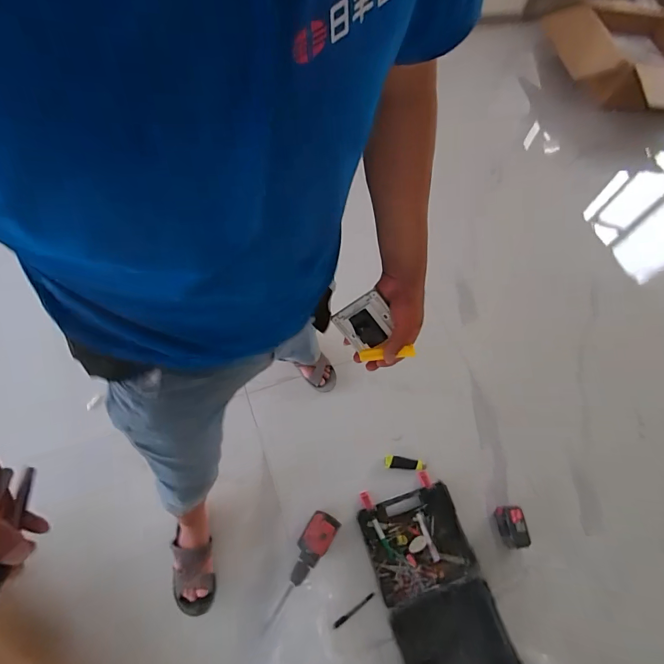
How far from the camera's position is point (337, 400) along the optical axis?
1.300 meters

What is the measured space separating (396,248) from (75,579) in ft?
4.077

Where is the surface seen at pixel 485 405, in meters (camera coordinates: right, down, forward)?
(0.541, 0.260, 1.336)

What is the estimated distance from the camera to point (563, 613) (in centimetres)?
103.8

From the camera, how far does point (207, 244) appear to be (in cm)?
25.5

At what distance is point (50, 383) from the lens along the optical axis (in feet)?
3.700

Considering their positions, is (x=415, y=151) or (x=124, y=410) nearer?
(x=415, y=151)

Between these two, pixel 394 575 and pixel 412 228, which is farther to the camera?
pixel 394 575

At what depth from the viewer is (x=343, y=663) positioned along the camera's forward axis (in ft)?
3.146

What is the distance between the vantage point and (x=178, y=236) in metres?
0.240

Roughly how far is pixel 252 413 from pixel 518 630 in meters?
0.958

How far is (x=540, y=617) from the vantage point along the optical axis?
1027 millimetres

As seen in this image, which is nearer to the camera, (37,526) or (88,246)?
(88,246)

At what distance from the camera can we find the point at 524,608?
1037 mm

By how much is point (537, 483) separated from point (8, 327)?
1770 millimetres

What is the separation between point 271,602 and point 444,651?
0.480m

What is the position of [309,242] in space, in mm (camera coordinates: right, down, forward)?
(-21, -83, 355)

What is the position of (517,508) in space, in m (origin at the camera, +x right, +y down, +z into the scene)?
(0.552, 0.527, 1.128)

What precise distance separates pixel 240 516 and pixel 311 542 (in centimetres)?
30.9

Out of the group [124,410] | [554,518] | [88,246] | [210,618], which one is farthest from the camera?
[554,518]

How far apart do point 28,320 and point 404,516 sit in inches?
49.83

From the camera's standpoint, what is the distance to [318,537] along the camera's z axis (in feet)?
3.028

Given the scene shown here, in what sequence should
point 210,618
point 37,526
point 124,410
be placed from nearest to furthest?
point 37,526, point 124,410, point 210,618
